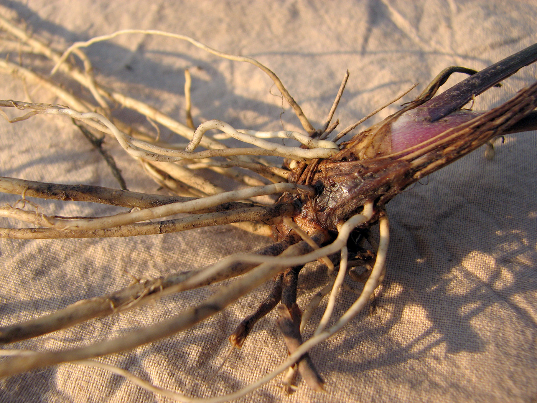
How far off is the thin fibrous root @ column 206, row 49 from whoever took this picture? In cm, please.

9.6 cm

